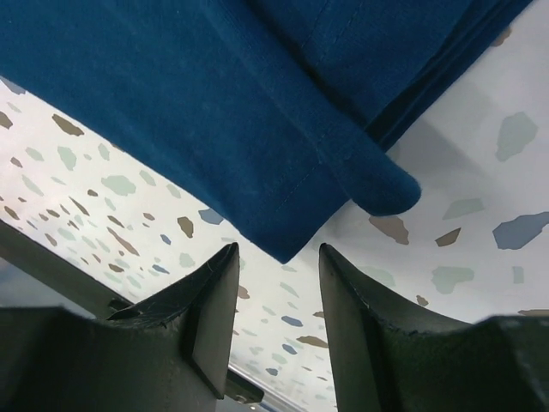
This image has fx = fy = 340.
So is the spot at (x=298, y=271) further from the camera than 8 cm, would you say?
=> yes
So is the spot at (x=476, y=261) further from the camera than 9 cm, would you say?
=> yes
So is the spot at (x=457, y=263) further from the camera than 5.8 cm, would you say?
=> yes
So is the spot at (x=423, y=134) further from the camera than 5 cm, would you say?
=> yes
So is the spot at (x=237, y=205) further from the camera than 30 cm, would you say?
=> no
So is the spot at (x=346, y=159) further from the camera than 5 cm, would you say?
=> yes
